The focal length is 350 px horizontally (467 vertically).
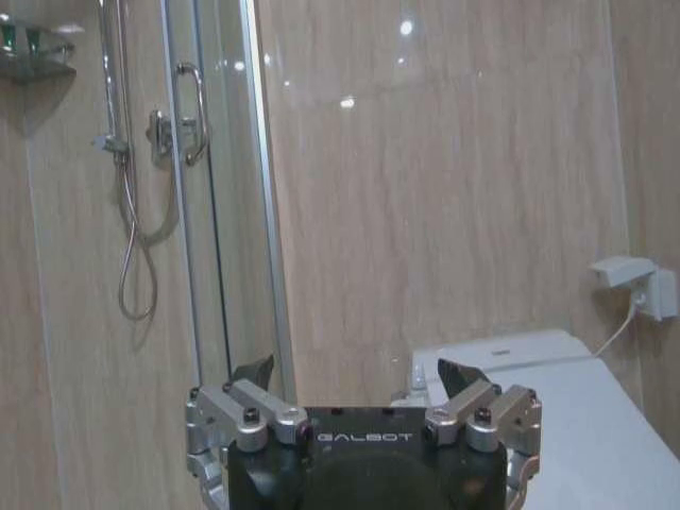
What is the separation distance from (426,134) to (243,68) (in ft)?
1.848

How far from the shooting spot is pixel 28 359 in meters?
1.074

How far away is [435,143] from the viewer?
3.361ft

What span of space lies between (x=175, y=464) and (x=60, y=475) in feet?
1.307

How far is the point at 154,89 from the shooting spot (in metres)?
1.097

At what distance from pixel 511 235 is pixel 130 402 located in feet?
4.061

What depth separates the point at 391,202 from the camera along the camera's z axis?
1038 mm

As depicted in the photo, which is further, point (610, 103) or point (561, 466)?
point (610, 103)

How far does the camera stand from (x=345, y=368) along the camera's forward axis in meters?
1.041

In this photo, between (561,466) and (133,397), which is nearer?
(561,466)

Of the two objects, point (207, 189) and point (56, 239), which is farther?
point (56, 239)

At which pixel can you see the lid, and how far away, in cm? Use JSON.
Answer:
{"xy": [600, 426], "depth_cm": 58.7}

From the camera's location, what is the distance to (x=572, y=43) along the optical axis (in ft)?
3.236

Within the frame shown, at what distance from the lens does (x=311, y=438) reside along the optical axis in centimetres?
12.9

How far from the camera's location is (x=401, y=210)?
1036 mm

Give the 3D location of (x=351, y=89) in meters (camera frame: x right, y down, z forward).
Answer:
(0.020, -0.395, 1.046)

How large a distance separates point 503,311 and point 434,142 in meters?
0.425

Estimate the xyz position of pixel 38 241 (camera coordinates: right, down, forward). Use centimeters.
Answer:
(-101.3, -5.5, 113.6)
